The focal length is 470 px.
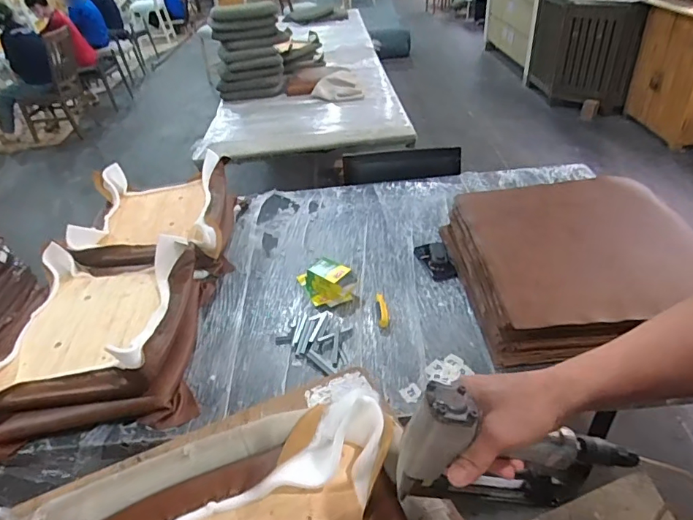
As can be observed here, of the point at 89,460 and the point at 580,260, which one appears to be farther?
the point at 580,260

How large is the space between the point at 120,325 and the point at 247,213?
2.279ft

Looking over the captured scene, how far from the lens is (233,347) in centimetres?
121.4

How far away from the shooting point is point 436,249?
1.45 m

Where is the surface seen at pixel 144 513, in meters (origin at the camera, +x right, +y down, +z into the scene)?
(-0.237, 0.296, 0.553)

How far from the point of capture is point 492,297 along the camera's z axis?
3.828ft

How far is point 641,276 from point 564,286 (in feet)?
0.64

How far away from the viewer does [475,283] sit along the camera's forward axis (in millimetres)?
1286

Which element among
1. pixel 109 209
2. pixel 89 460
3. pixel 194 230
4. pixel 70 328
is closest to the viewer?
pixel 89 460

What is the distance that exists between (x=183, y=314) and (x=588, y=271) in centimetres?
105.1

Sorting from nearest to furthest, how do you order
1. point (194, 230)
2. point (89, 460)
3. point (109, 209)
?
point (89, 460), point (194, 230), point (109, 209)

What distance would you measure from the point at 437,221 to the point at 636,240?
58.8 cm

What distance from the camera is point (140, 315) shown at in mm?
1184

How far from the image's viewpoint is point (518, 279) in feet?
3.83

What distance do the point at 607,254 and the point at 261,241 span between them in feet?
3.39

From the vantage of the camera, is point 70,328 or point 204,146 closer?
point 70,328

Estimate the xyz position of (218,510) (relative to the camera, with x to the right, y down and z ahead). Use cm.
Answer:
(-14.8, 29.1, 54.8)

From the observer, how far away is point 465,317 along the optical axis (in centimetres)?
124.7

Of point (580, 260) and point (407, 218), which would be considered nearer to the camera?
point (580, 260)

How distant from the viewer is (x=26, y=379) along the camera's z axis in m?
1.04

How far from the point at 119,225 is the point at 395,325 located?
3.129ft

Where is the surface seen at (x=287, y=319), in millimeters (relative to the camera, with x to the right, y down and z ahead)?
(-163, 166, 1302)

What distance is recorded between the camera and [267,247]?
1560mm
